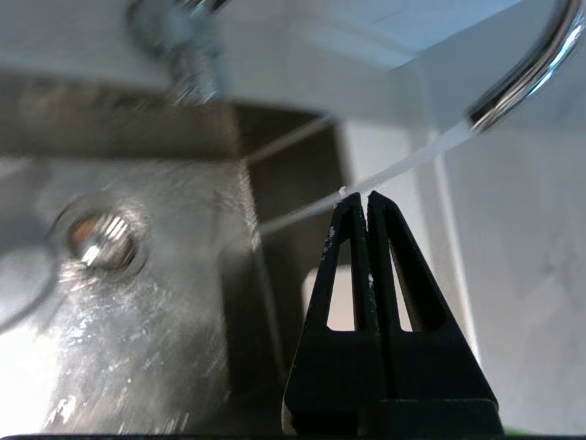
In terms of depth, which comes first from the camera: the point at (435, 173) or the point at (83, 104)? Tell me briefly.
The point at (83, 104) sits closer.

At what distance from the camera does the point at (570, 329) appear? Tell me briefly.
About 44.3 cm from the camera.

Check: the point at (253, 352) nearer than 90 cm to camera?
Yes

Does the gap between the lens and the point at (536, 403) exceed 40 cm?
Yes

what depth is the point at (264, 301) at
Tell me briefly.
Maybe 61.9 cm.

